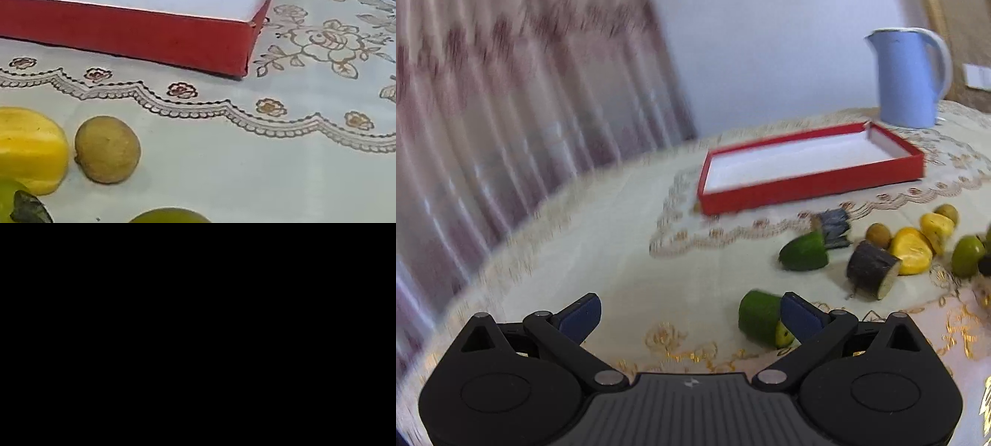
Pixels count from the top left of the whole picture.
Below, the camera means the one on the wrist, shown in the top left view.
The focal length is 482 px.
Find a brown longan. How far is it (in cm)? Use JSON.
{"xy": [106, 149], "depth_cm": 19.9}
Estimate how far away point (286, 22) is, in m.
0.374
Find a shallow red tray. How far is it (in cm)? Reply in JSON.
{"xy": [82, 19], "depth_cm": 30.0}
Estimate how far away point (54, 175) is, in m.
0.193
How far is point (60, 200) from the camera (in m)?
0.199
